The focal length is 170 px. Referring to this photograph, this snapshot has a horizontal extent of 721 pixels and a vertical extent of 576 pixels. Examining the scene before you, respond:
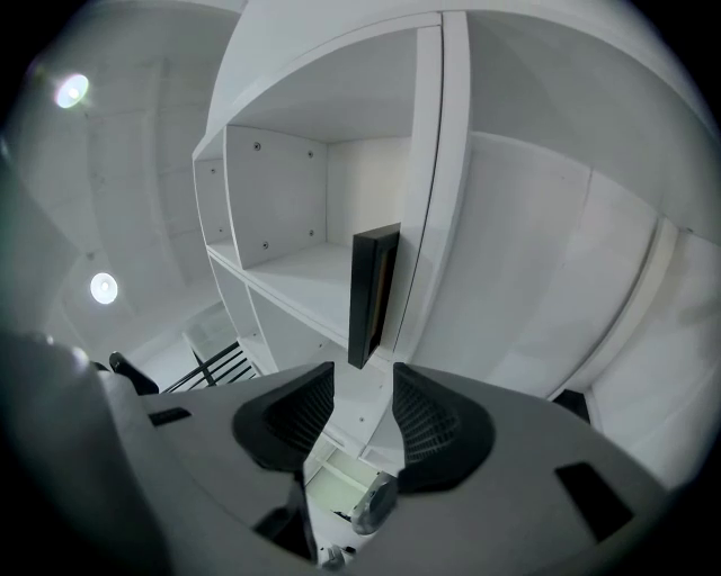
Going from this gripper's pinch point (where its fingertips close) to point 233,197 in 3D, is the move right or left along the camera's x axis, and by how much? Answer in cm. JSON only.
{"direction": "left", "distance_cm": 21.5}

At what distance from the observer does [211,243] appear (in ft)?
1.390

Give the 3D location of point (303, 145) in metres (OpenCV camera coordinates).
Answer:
(-0.126, -0.308, 0.304)

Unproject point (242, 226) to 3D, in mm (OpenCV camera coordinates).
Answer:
(-217, -106, 268)

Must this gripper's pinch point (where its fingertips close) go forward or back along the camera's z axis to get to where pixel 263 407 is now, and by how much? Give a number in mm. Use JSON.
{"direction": "back", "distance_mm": 60}

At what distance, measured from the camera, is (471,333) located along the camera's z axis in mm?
347

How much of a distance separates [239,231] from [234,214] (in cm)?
3.2

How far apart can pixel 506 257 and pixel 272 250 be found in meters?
0.465

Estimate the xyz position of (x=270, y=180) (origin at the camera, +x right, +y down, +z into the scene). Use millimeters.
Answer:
(-176, -205, 282)

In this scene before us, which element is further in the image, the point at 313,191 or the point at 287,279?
the point at 313,191

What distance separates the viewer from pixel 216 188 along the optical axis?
1.296 feet

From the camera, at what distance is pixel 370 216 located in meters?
0.358

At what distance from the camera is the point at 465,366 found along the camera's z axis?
15.00 inches

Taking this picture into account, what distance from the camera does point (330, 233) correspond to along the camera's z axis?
43.6cm

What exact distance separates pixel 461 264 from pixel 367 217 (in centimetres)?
22.3

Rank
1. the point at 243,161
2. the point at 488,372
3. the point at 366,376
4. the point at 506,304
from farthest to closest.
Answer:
the point at 366,376
the point at 488,372
the point at 506,304
the point at 243,161

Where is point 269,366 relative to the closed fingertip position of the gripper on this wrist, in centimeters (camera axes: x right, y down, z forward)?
(-31.2, 23.7, 41.6)

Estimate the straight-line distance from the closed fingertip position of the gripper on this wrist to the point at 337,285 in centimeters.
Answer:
16.5

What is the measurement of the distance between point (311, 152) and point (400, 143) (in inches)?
7.94

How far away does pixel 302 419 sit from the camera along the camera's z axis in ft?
0.222

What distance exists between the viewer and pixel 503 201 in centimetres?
23.1

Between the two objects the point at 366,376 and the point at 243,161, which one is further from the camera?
the point at 366,376

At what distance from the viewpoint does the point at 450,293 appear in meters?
0.347

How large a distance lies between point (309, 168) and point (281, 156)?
0.074 meters

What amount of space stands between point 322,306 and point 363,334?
0.331 ft

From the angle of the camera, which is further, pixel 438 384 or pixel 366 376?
pixel 366 376

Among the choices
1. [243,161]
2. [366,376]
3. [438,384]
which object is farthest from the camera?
[366,376]
